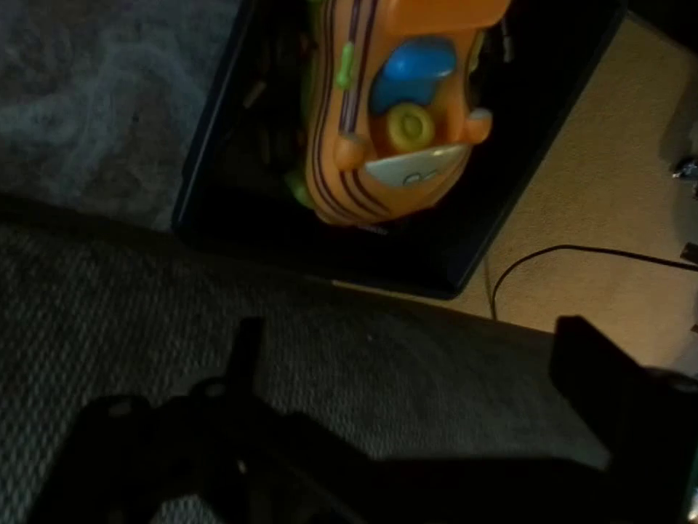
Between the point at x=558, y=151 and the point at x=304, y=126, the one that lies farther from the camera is the point at x=558, y=151.
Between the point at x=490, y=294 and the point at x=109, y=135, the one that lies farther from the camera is the point at x=490, y=294.
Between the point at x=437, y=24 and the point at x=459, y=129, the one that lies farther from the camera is the point at x=459, y=129.
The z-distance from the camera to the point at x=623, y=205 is 146 centimetres.
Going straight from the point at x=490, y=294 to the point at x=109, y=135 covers 124 centimetres.
